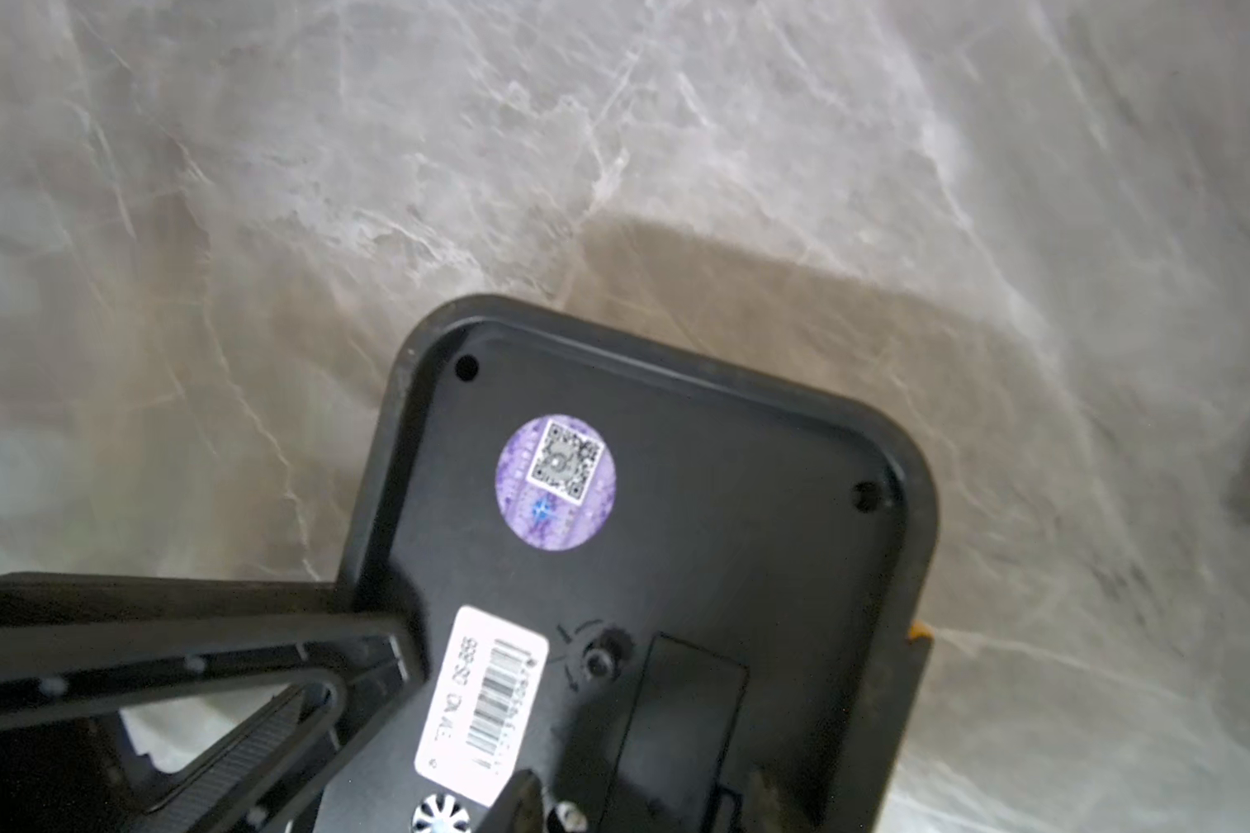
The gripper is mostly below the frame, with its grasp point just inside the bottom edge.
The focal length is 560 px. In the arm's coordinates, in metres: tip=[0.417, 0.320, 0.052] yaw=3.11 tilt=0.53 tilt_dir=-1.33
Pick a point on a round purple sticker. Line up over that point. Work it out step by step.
Round purple sticker: at (553, 471)
Spot straight below the gripper: (651, 779)
Offset right in the image ≈ -0.020 m
Offset up in the image ≈ 0.054 m
Image right, in the arm's axes = (cos(yaw), sin(yaw)) = (cos(3.11), sin(3.11)) = (-1.000, 0.032)
Image up, in the arm's axes = (-sin(yaw), cos(yaw)) = (-0.032, -1.000)
Move = offset right · image right + offset up · image up = -0.020 · (-1.000, 0.032) + 0.054 · (-0.032, -1.000) = (0.018, -0.055) m
New position = tip + move = (0.417, 0.320) + (0.018, -0.055) = (0.435, 0.265) m
Distance to move = √(0.018² + (-0.055)²) = 0.058 m
Lined up before moving (within 0.02 m)? 0.058 ≥ 0.02, so no
